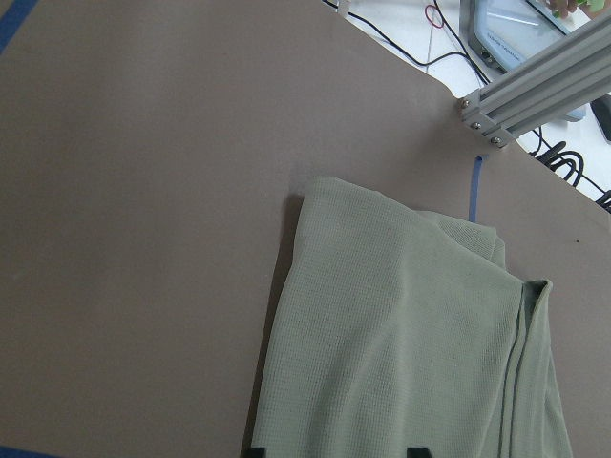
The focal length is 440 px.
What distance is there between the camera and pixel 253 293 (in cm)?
29.5

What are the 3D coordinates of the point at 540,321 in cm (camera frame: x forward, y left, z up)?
(45.0, -23.8, -9.1)

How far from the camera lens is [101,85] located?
0.916ft

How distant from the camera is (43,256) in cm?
23.6

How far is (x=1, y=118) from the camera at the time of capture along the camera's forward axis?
9.59 inches

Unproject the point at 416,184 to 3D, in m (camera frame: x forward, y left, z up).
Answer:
(0.411, -0.102, 0.044)

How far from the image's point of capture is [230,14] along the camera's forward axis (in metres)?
0.350

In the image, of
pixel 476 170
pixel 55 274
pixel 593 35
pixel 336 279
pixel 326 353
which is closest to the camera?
pixel 55 274

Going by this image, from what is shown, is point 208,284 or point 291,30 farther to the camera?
point 291,30

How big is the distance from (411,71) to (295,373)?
32.4 centimetres

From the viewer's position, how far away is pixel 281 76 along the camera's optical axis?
36.0 cm

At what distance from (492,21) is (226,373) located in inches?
30.43

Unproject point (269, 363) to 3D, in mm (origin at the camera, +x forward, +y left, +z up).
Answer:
(284, 23, -84)

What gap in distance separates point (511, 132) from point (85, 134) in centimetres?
40.7

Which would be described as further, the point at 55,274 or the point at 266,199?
the point at 266,199

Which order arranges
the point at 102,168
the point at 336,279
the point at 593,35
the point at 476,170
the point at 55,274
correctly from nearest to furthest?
the point at 55,274
the point at 102,168
the point at 336,279
the point at 593,35
the point at 476,170

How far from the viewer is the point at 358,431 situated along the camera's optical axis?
30.1 centimetres

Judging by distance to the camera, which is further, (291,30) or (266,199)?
(291,30)

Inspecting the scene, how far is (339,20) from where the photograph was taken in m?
0.417

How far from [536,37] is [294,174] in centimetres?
74.6

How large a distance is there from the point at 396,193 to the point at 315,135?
0.091 m

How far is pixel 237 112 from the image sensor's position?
0.328m

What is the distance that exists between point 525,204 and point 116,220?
1.407ft
